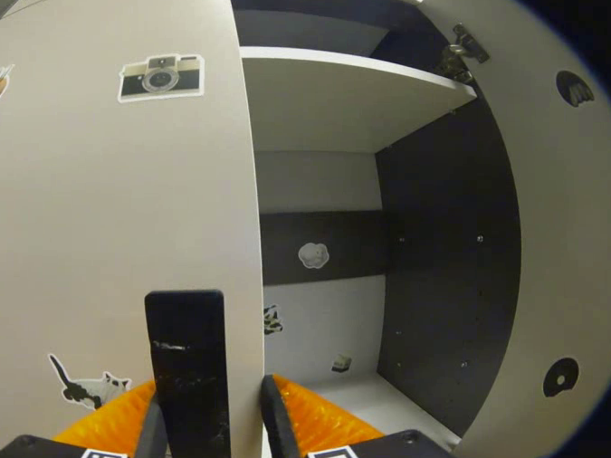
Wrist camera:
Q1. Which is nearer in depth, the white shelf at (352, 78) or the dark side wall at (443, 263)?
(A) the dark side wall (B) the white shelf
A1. (B)

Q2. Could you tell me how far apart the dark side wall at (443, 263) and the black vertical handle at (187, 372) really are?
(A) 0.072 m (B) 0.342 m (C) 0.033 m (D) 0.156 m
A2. (B)

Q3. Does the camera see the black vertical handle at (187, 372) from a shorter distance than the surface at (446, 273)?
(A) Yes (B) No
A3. (A)

